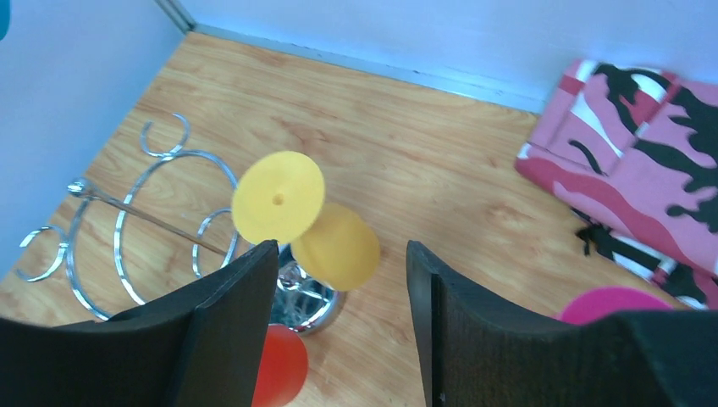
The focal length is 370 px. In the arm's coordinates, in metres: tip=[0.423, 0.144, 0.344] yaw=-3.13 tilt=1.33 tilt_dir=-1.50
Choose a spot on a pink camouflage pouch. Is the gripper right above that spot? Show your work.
Pink camouflage pouch: pixel (619, 152)
Spot straight below the gripper: (418, 335)
Error right in the image ~ 0.231 m
Error up in the image ~ 0.165 m
Image right, in the arm's axes = (cos(yaw), sin(yaw)) = (cos(-3.13), sin(-3.13)) = (-1.000, -0.012)
Image up, in the arm's axes = (-sin(yaw), cos(yaw)) = (0.012, -1.000)
Move = error right * image right + error up * image up = 0.231 * (-1.000, -0.012) + 0.165 * (0.012, -1.000) = (-0.229, -0.168) m
Target = tip + move = (0.423, 0.144) + (-0.229, -0.168) = (0.194, -0.024) m
Distance to move = sqrt((-0.229)**2 + (-0.168)**2) = 0.284 m
Lined up (within 0.02 m)? 0.284 >= 0.02, so no
